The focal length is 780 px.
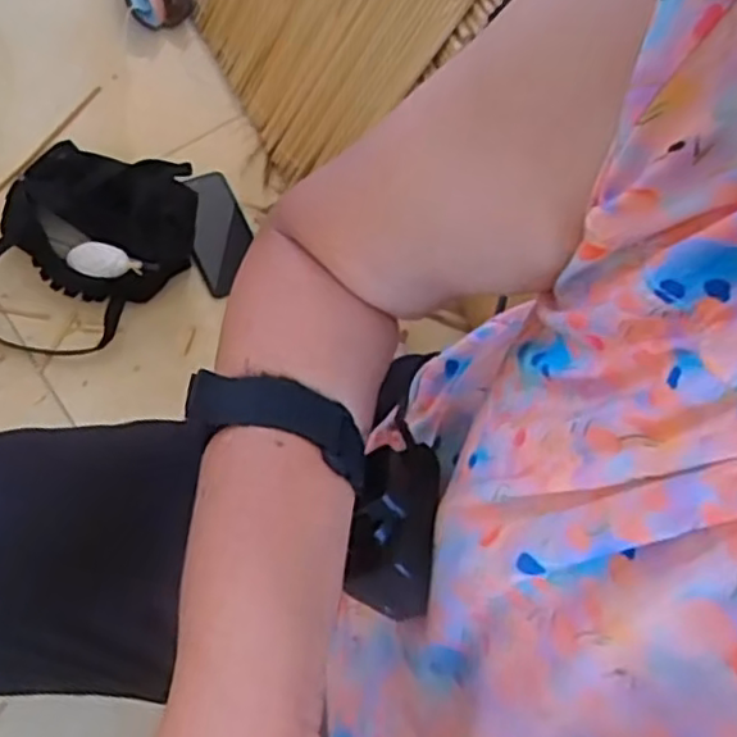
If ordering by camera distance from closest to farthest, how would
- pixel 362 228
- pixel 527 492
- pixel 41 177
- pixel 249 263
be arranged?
pixel 527 492 < pixel 362 228 < pixel 249 263 < pixel 41 177

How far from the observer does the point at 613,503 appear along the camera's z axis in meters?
0.256

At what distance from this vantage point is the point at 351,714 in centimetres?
42.0

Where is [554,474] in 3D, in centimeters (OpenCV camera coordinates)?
(5.7, 3.1, 27.8)

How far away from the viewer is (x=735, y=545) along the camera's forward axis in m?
0.231

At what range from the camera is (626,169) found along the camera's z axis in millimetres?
219

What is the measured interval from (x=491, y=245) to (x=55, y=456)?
240mm

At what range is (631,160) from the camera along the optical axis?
0.217m

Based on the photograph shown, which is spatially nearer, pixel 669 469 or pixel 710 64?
pixel 710 64

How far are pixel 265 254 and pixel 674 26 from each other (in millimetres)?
206

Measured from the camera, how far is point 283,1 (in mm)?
896

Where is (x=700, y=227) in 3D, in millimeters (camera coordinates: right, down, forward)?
(83, -38, 217)

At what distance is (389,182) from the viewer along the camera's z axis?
0.300 m

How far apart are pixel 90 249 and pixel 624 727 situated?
687 mm

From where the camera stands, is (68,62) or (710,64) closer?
(710,64)

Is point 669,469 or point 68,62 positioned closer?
point 669,469

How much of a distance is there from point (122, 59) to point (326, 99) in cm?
34.5

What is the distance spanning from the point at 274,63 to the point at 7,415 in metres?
0.529

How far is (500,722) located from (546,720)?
0.88 inches

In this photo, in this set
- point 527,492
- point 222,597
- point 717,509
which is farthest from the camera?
point 527,492

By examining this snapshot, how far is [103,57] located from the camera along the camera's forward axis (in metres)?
0.995

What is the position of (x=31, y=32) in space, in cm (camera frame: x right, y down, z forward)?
(-47.8, -47.8, 99.6)

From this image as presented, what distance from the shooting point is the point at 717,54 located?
0.193 m
